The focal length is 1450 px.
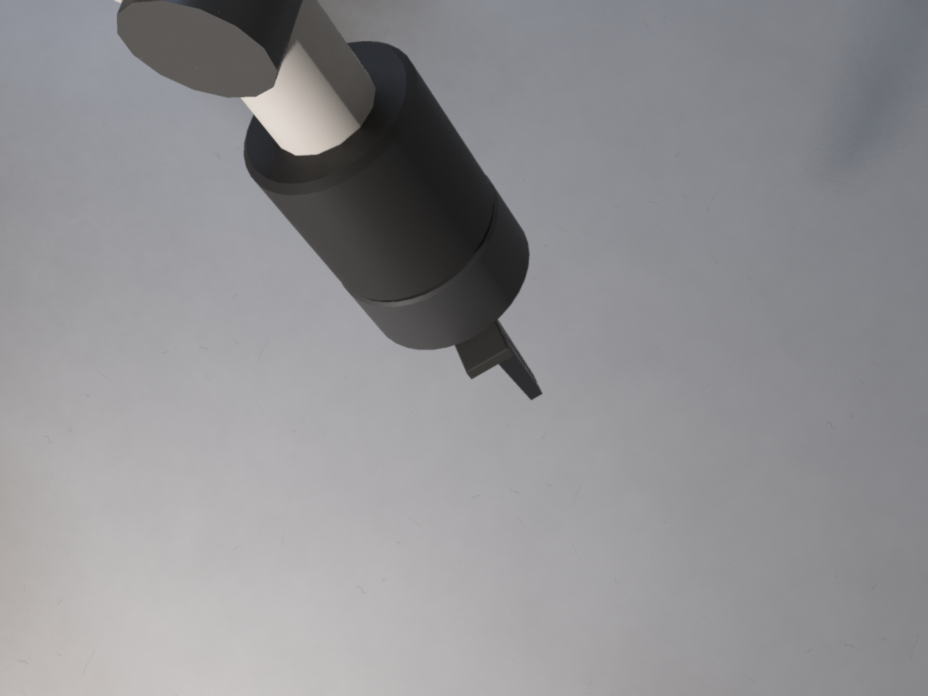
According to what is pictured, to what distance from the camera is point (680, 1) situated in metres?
0.978

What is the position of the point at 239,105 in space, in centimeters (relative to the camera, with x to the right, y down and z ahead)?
(-14.7, -15.9, 94.9)

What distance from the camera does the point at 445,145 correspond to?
549 millimetres

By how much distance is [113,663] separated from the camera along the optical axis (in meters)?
0.824

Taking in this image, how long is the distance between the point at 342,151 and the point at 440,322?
0.311ft

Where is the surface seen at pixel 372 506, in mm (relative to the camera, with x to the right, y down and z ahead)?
(-54, 93, 856)

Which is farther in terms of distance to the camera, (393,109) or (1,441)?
(1,441)

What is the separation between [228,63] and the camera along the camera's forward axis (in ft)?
1.587

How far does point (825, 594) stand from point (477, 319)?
353 millimetres

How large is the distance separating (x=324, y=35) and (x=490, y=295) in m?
0.136

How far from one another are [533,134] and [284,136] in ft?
1.421

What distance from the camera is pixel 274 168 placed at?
1.767ft

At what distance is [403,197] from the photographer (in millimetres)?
538

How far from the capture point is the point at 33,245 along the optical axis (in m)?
0.914

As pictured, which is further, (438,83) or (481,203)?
(438,83)

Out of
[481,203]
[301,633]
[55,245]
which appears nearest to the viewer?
[481,203]

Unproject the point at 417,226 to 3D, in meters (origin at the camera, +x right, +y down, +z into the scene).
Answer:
(-0.018, -0.046, 0.550)

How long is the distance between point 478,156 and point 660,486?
24.5 centimetres

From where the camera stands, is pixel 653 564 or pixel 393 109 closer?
pixel 393 109

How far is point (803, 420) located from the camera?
876 mm

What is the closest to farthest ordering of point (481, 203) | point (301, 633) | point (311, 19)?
point (311, 19)
point (481, 203)
point (301, 633)

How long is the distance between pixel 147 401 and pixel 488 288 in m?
0.357

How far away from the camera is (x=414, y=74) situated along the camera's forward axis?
537 millimetres
